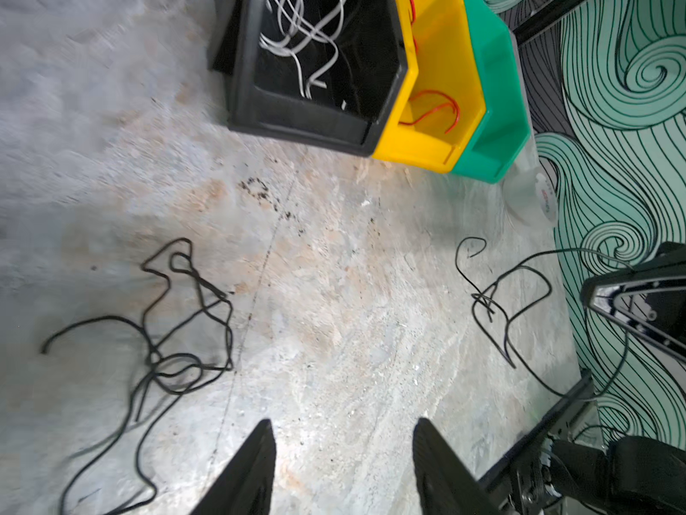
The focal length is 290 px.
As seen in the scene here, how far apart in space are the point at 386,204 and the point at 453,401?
210 millimetres

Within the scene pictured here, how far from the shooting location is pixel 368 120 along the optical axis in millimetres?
229

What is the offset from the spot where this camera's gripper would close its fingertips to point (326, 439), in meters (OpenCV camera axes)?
(-0.012, 0.073, 0.118)

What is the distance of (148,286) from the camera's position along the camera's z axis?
0.162 m

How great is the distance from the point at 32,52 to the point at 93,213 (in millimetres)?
80

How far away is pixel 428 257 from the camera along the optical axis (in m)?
0.326

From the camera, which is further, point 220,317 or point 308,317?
point 308,317

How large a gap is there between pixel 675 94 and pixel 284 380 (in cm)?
79.1

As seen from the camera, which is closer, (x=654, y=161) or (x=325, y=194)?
(x=325, y=194)

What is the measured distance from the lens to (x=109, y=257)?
15.3cm

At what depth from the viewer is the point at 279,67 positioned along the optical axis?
237 millimetres

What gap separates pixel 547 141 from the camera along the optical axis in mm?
669

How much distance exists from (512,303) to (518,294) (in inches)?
1.15

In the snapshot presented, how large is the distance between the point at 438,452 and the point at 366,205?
224mm

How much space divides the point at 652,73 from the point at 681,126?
0.107m

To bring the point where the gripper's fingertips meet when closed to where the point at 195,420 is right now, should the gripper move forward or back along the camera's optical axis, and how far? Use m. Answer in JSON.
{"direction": "forward", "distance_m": 0.071}

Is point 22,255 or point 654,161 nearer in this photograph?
point 22,255

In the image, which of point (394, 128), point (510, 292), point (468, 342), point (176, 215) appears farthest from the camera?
point (510, 292)

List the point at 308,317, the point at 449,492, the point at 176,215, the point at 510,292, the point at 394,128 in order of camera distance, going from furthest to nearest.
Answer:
the point at 510,292 → the point at 394,128 → the point at 308,317 → the point at 176,215 → the point at 449,492

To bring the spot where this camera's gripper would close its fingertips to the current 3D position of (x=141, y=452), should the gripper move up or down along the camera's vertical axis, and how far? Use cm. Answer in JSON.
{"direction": "down", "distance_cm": 4.1}

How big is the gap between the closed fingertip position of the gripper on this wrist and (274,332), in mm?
118

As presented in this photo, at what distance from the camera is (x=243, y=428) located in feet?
0.585

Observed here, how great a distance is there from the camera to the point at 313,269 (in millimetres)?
230

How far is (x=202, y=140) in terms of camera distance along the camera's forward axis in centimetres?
19.4

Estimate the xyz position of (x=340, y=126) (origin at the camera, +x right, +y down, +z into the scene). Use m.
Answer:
(-0.002, -0.092, 0.220)

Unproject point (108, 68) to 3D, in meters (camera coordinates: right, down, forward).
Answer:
(-0.134, -0.102, 0.169)

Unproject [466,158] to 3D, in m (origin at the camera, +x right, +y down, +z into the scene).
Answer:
(0.138, -0.103, 0.325)
